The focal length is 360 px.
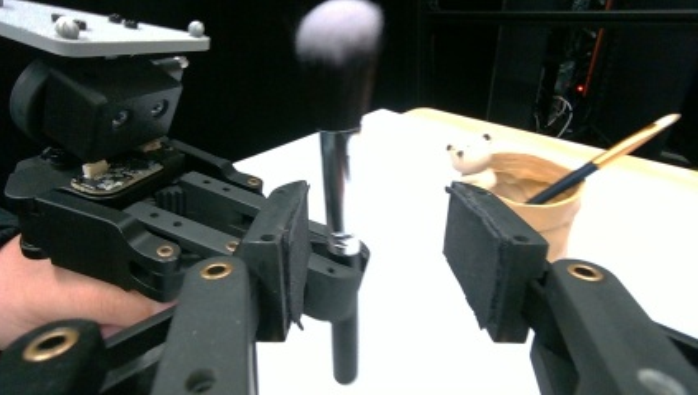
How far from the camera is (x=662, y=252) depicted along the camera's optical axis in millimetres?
270

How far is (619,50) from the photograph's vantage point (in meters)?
1.506

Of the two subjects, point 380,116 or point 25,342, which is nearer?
point 25,342

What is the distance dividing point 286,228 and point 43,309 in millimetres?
126

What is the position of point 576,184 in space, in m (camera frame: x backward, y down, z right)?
(-0.224, -0.008, 0.143)

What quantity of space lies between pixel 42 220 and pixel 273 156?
0.380m

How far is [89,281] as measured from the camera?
13.5 centimetres

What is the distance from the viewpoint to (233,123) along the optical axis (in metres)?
1.256

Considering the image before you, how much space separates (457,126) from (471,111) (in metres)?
0.990

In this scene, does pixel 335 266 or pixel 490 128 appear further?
pixel 490 128

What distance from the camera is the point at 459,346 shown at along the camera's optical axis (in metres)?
0.221

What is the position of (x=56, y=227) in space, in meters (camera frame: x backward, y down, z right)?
(-0.123, 0.010, -0.101)

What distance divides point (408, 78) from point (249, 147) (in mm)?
702

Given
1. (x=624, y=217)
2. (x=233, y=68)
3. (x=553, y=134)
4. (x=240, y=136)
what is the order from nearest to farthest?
(x=624, y=217), (x=233, y=68), (x=240, y=136), (x=553, y=134)

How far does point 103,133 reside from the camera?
12.6cm

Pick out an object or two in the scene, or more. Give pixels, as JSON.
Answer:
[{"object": "makeup brush", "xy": [337, 123]}]

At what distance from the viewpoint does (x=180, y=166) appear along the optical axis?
6.42 inches

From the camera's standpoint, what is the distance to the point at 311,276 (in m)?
0.126
